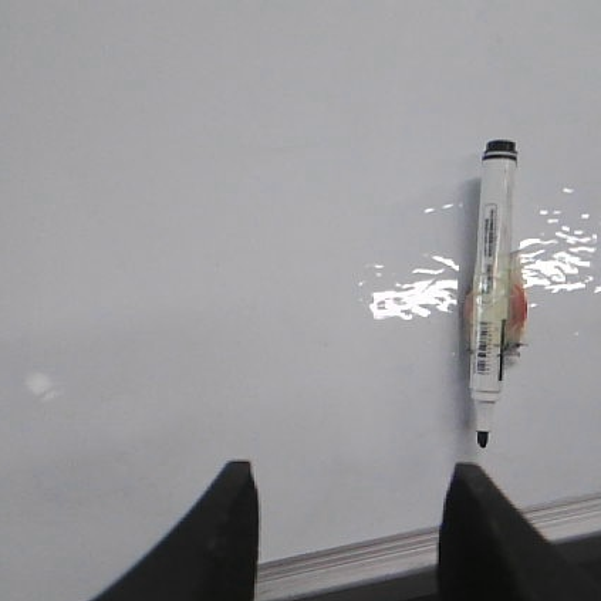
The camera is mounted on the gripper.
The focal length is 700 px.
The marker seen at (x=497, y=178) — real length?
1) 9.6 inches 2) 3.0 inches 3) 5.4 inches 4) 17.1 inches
3) 5.4 inches
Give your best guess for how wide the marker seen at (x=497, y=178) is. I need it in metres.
0.015 metres
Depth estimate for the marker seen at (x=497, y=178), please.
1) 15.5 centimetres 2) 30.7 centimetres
2) 30.7 centimetres
